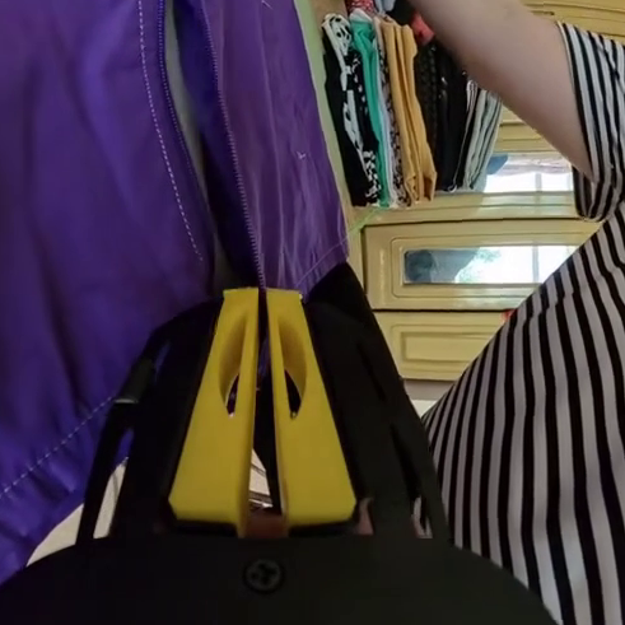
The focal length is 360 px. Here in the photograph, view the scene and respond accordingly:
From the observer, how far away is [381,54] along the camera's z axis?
0.50 meters

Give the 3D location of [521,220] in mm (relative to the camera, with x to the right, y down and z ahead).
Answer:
(848, -357, 1289)

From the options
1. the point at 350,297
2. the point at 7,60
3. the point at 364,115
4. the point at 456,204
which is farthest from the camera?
the point at 456,204

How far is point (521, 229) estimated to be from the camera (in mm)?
1298

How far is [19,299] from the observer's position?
83 millimetres

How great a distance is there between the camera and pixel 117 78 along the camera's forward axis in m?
0.11

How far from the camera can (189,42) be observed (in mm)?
141

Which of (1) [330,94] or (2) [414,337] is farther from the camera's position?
(2) [414,337]

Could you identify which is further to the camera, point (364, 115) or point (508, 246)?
point (508, 246)

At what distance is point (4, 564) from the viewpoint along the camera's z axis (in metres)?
0.07

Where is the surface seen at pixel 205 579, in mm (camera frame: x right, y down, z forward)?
(-15, 42, 45)

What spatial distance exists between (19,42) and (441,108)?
3.043ft

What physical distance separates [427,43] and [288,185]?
81.9 cm

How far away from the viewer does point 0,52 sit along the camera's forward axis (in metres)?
0.06

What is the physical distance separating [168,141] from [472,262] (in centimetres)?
147.8

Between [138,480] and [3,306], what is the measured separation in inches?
2.61

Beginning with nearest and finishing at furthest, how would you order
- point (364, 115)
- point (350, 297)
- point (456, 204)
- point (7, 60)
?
point (7, 60), point (350, 297), point (364, 115), point (456, 204)

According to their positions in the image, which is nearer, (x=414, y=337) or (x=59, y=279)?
(x=59, y=279)

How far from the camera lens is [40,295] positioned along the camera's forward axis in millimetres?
90

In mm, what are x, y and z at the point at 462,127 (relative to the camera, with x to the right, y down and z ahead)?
(389, -454, 790)

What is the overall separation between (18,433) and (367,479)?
97 mm

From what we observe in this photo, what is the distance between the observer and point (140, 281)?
0.434ft

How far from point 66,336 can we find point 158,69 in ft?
0.40
